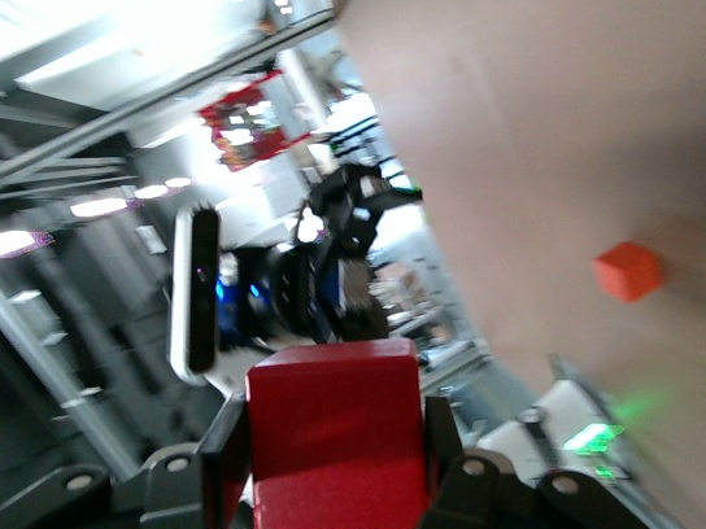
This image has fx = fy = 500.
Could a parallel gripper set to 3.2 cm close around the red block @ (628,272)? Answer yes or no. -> No.
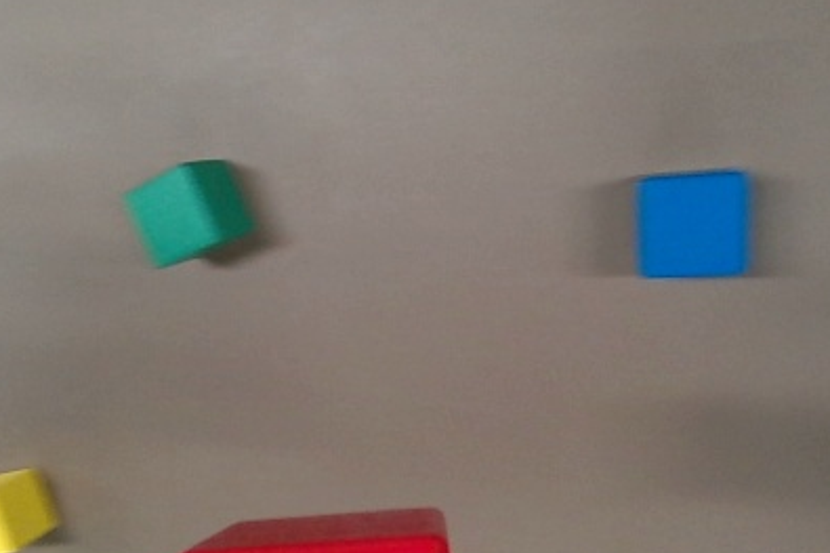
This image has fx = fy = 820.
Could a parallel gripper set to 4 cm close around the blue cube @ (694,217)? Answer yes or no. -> No.
